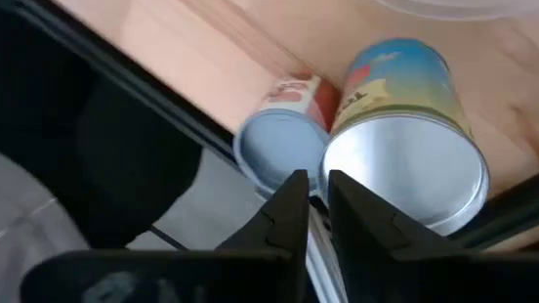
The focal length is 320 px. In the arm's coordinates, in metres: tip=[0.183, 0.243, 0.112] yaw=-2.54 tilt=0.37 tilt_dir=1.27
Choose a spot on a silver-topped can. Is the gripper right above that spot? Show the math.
Silver-topped can: at (401, 147)
Where the gripper would land: (332, 148)
Gap right in the image ≈ 0.025 m
Gap up in the image ≈ 0.005 m
Image right, in the arm's axes = (cos(yaw), sin(yaw)) = (cos(-2.54), sin(-2.54)) = (-0.824, -0.566)
Image up, in the arm's axes = (-sin(yaw), cos(yaw)) = (0.566, -0.824)
Move = gap right * image right + gap up * image up = 0.025 * (-0.824, -0.566) + 0.005 * (0.566, -0.824) = (-0.018, -0.018) m
Target = tip + move = (0.183, 0.243) + (-0.018, -0.018) = (0.165, 0.225) m
Distance to move = sqrt((-0.018)^2 + (-0.018)^2) = 0.025 m
Lined up (within 0.02 m)? 0.025 >= 0.02, so no
